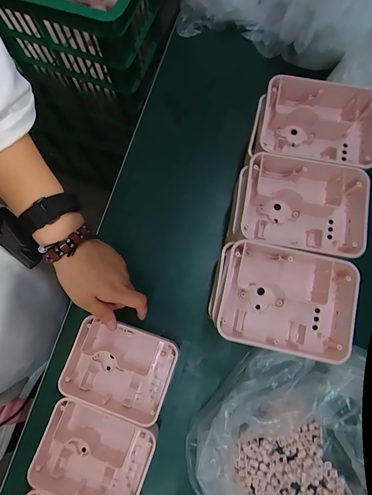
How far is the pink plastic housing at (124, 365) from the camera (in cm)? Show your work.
Endpoints: (70, 352), (168, 388)
Actual size ~ 13.4 cm
Size in the image = sqrt((168 - 70)**2 + (388 - 352)**2) = 104 px
Focal length ~ 290 px
Distance from the camera = focal length * actual size / size in the image = 290 * 13.4 / 104 = 37.4 cm
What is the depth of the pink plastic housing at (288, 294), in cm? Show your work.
Endpoints: (219, 285), (355, 316)
Actual size ~ 14.3 cm
Size in the image = sqrt((355 - 219)**2 + (316 - 285)**2) = 139 px
Distance from the camera = focal length * actual size / size in the image = 290 * 14.3 / 139 = 29.8 cm
